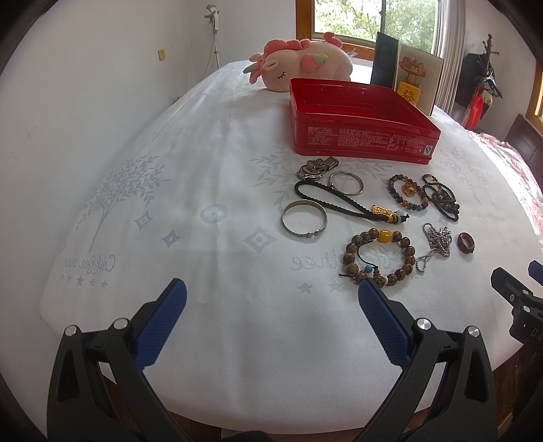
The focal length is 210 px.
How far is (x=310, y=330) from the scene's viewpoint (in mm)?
152

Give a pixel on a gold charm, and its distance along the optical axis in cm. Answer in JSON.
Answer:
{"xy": [382, 211], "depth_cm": 21.9}

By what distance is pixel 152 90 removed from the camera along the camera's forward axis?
1.03 metres

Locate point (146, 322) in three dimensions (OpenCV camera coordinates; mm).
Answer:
(-51, 40, 67)

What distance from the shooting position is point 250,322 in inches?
6.31

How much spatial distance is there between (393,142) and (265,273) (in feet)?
0.88

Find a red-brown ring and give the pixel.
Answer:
(466,243)

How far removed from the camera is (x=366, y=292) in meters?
0.10

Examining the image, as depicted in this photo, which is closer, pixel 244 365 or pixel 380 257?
pixel 244 365

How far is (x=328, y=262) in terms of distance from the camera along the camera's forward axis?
19.0cm

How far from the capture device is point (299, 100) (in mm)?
425

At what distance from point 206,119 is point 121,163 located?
214 mm

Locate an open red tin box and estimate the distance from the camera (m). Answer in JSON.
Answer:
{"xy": [359, 125], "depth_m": 0.250}

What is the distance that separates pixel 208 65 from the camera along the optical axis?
1393mm

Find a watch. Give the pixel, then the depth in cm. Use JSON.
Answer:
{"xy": [316, 168], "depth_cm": 26.3}

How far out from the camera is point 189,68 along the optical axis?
4.465ft

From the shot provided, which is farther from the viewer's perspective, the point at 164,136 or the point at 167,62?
the point at 167,62

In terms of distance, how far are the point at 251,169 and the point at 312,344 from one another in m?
0.23

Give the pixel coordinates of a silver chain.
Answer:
(436, 244)

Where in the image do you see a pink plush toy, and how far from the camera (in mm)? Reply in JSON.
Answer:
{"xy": [298, 62], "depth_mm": 421}

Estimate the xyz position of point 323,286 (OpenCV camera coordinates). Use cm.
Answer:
(4.5, 5.5, 17.5)

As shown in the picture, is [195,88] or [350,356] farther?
[195,88]

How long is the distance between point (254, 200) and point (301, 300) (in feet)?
0.42
